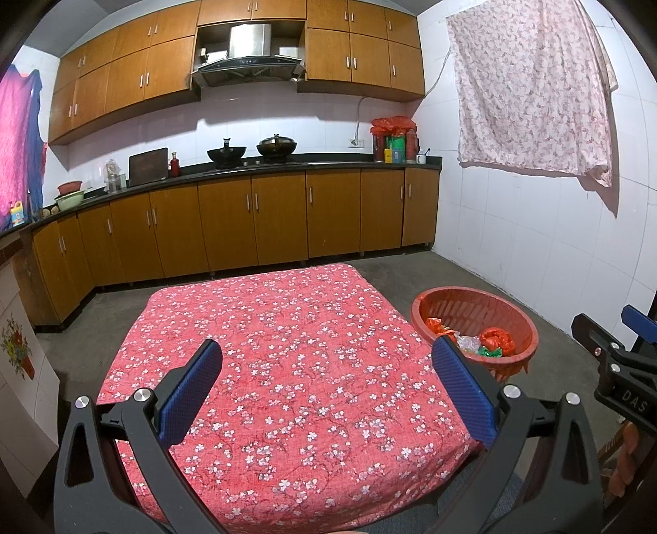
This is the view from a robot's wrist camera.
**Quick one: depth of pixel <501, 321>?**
19.0 in

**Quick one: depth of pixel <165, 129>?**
65.1 in

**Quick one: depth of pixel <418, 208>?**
78.3 in

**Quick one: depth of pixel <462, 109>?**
56.2 in

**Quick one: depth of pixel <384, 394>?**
11.2 in

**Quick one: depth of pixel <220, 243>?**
65.9 in

